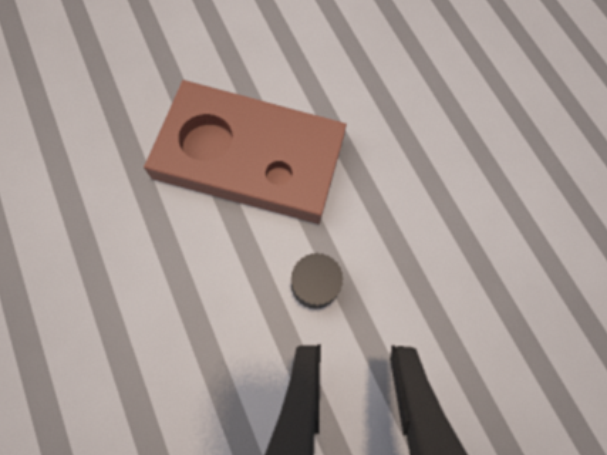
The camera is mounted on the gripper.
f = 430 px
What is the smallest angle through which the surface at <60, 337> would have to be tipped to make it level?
0 degrees.
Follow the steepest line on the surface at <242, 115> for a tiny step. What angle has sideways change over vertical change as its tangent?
90 degrees.
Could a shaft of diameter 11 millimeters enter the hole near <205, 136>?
Yes.
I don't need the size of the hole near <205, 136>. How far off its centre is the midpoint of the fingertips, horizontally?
100 millimeters.
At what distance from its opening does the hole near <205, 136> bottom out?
8 millimeters.
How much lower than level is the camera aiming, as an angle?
71 degrees.
